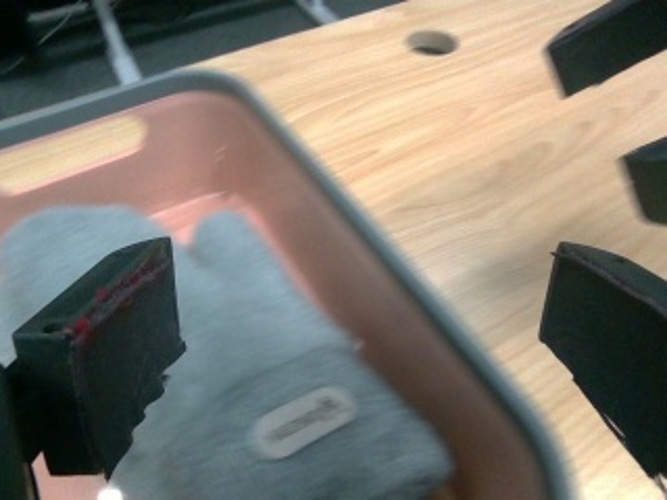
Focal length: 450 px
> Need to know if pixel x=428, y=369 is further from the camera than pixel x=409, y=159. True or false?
false
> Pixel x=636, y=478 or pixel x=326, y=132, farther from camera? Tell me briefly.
It would be pixel x=326, y=132.
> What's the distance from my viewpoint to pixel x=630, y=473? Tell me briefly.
Its depth is about 20.9 cm.
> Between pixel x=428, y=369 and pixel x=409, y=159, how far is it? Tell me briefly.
I'd say 20.6 cm.
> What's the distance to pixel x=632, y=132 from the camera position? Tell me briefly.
I'd estimate 36.1 cm.
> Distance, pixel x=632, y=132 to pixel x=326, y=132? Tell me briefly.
About 24.1 cm.
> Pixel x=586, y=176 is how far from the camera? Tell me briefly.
The depth is 33.1 cm.
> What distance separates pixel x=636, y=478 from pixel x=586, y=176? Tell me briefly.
~20.4 cm
